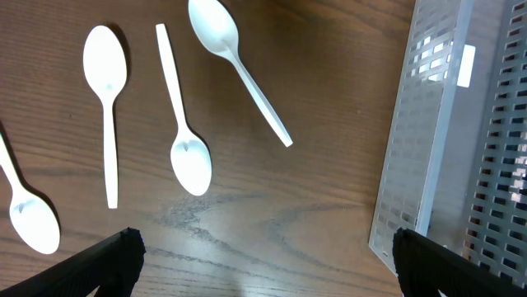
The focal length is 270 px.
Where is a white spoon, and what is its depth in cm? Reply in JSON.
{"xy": [189, 152], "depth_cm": 26.2}
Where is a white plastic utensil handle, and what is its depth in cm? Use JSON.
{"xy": [109, 131], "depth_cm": 25.3}
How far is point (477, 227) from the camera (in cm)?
28.0
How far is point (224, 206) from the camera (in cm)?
27.1
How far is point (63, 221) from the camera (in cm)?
25.4
